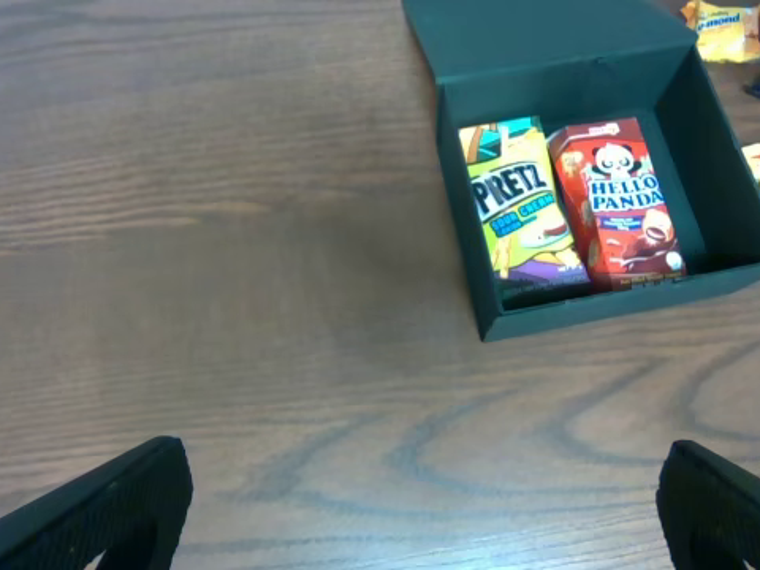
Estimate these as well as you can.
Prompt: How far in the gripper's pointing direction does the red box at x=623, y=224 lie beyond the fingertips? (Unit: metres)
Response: 0.279 metres forward.

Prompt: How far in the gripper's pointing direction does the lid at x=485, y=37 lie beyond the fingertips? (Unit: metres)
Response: 0.384 metres forward.

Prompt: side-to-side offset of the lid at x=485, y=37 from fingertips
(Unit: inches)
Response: Estimate: 2.0 inches right.

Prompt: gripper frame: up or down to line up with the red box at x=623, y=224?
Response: Go down.

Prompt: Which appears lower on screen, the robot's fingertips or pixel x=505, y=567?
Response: In the frame, pixel x=505, y=567 appears lower than the robot's fingertips.

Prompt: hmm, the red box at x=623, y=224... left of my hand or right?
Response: I'd say right.

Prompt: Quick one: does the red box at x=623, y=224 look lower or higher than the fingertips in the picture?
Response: In the picture, the red box at x=623, y=224 appears higher than the fingertips.

